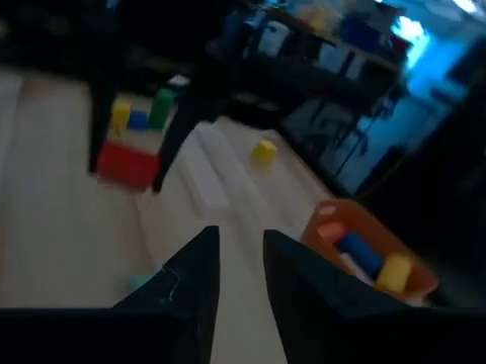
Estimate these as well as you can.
left/right shift for the red block near (128, 166) = Left 2.2 inches.
the blue block near (353, 246) sideways correction = Right 7.0 inches.
TCP to the blue block near (353, 246) along tool axis = 11.5 inches.
gripper-frame up/down to the blue block near (353, 246) = Down 7.1 inches.
